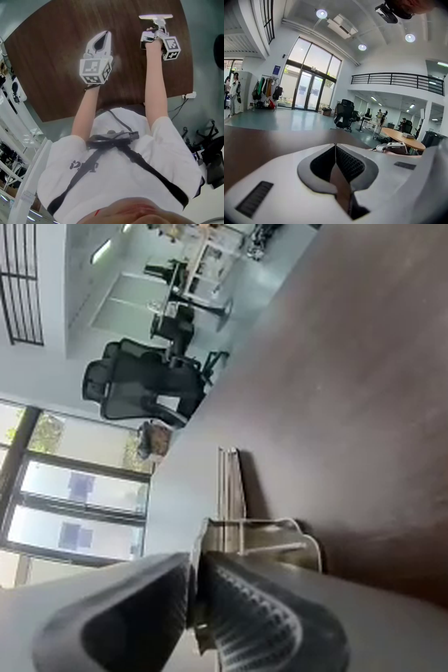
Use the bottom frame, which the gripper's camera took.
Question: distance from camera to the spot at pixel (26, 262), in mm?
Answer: 2556 mm

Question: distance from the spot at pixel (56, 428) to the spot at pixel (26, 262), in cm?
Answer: 304.4 cm

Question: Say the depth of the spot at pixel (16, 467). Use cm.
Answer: 336.9 cm

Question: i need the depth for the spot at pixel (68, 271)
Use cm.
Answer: 293.8 cm

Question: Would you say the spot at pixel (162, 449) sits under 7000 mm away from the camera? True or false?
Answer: true

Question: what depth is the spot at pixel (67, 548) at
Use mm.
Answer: 3344 mm

